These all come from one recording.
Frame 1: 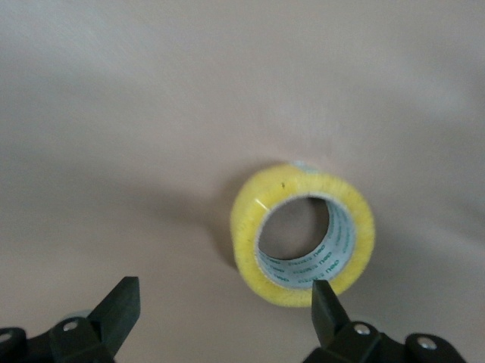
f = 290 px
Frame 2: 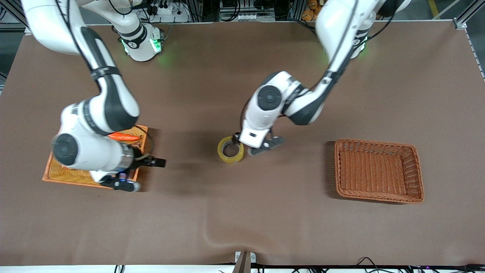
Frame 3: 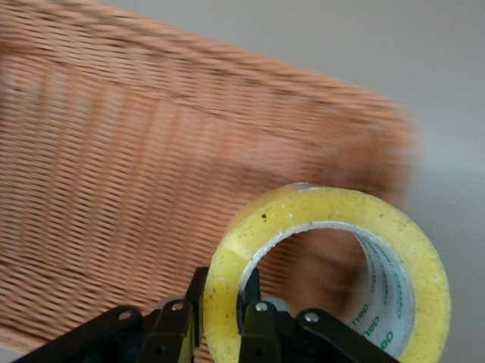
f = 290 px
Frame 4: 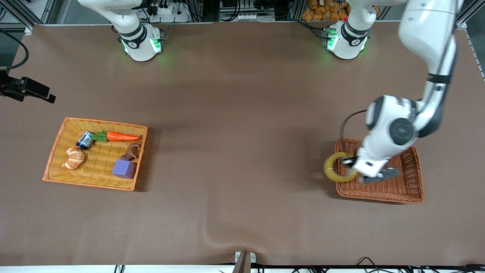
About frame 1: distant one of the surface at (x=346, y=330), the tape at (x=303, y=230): The tape at (x=303, y=230)
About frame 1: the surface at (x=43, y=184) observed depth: 23 cm
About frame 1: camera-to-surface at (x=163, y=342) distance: 27 cm
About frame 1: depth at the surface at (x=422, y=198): 28 cm
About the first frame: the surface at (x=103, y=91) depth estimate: 22 cm
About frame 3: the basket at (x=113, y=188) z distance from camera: 25 cm
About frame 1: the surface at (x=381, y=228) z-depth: 28 cm
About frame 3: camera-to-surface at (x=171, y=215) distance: 25 cm
